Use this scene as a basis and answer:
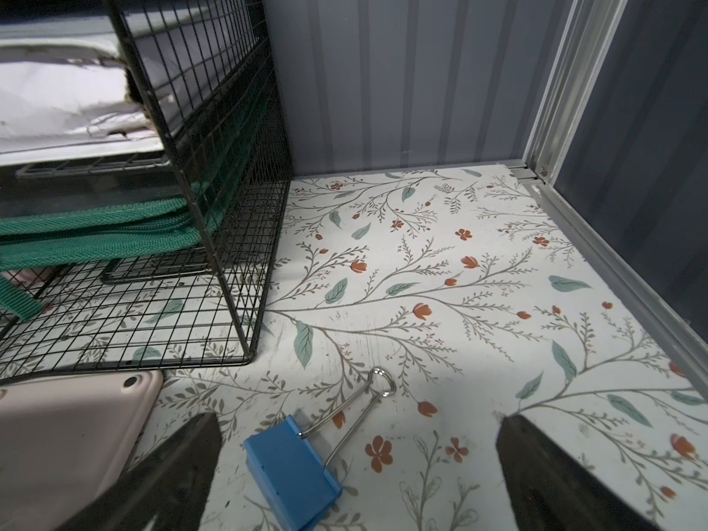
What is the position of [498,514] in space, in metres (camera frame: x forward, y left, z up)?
(0.156, -0.076, -0.121)

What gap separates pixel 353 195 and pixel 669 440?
13.11 inches

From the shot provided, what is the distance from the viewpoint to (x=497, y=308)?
24.6cm

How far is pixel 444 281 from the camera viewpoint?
0.886ft

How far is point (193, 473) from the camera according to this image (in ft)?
0.275

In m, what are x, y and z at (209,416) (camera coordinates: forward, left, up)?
(0.092, 0.044, -0.043)

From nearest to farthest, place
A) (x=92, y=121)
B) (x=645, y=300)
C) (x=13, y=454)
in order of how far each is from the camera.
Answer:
(x=92, y=121), (x=13, y=454), (x=645, y=300)

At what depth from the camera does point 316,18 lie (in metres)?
0.332

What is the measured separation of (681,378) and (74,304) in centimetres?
48.0

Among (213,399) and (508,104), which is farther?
(508,104)

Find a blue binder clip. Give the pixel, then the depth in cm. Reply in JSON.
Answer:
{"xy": [289, 469], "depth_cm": 16.3}

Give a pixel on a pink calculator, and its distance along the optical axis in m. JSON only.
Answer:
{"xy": [41, 441], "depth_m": 0.183}

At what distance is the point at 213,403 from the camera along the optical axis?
0.207m

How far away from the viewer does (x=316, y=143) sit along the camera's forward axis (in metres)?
0.419

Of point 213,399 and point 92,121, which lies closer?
point 92,121

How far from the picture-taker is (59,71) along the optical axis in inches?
4.49

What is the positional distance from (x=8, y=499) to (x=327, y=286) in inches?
8.36

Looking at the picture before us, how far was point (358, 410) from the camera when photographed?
197mm

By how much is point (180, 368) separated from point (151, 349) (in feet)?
0.112
